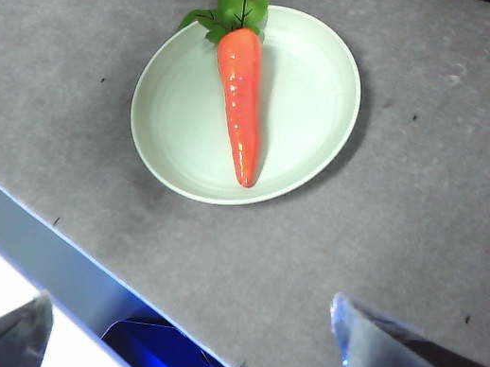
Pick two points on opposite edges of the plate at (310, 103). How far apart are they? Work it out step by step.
Actual size ≈ 19.8 cm
Edge pixels: (131, 134), (359, 82)
Apparent size = √((359 - 131)² + (134 - 82)²) = 234 px
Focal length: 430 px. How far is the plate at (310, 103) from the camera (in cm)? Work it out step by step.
Distance = focal length × actual size / apparent size = 430 × 19.8 / 234 = 36.4 cm
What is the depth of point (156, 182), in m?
0.395
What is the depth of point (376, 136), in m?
0.357
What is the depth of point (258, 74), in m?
0.373
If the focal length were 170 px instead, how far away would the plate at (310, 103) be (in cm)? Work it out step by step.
Distance = focal length × actual size / apparent size = 170 × 19.8 / 234 = 14.4 cm
